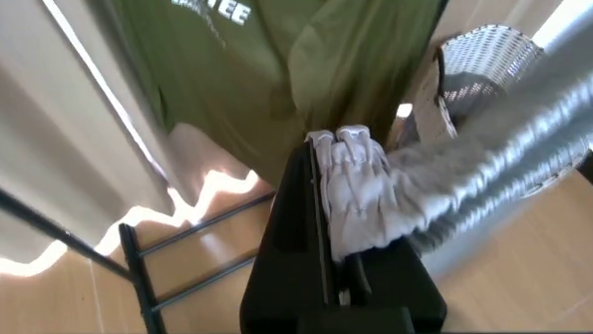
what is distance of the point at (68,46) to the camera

about 488 mm

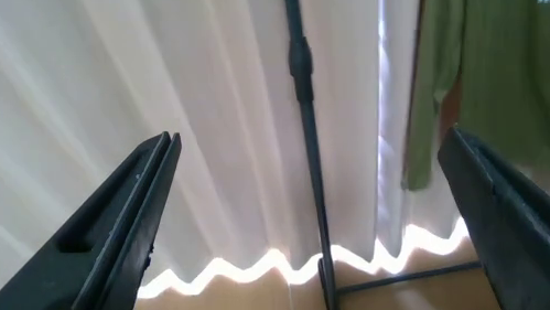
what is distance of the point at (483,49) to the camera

about 589 mm

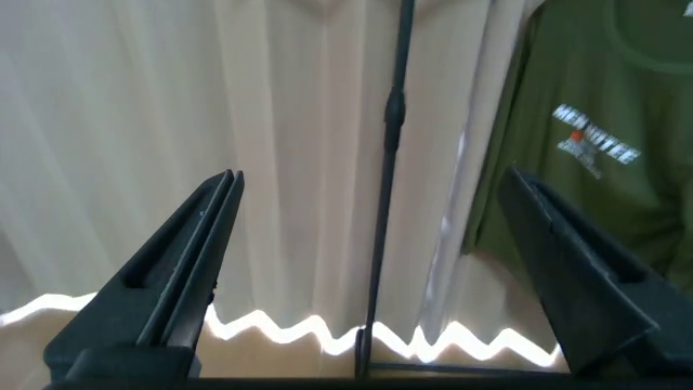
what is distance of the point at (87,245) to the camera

about 1029 mm

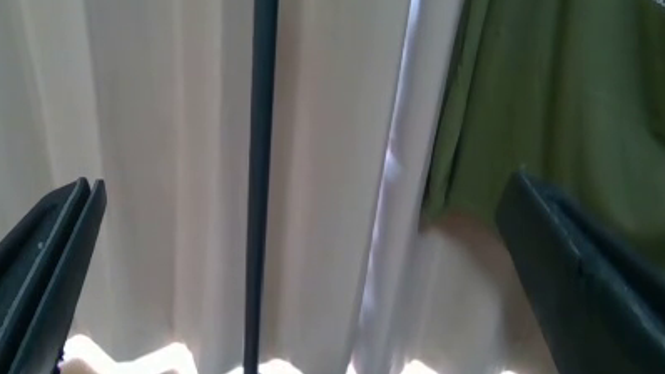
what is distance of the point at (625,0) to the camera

about 548 mm

